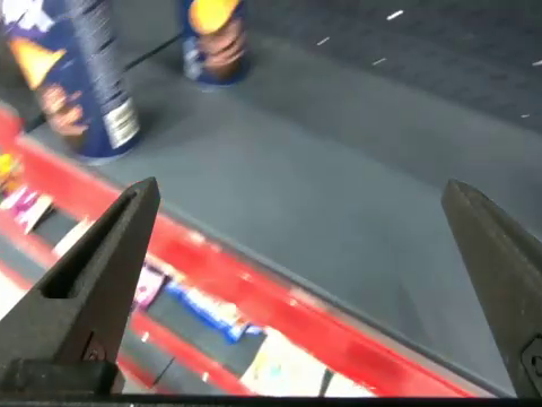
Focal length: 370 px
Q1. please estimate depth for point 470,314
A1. Roughly 249 mm from the viewpoint.

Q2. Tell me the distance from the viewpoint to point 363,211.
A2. Its depth is about 300 mm.

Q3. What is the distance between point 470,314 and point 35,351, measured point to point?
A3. Around 258 mm, point to point.

